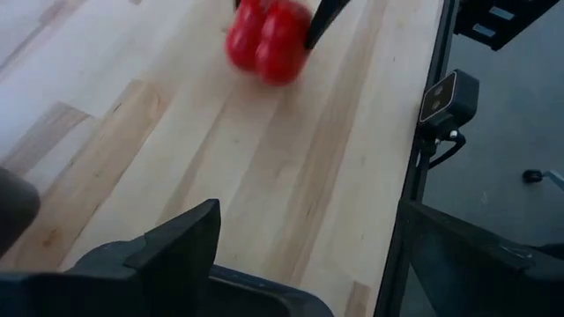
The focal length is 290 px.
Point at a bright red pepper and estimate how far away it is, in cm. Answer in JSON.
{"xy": [267, 52], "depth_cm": 22.3}
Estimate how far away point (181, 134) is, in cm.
25.5
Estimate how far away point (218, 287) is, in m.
0.207
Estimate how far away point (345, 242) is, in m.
0.246
